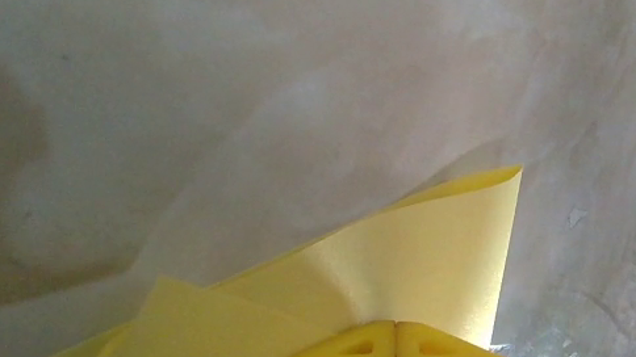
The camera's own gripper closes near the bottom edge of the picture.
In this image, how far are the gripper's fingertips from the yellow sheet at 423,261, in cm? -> roughly 1.7 cm
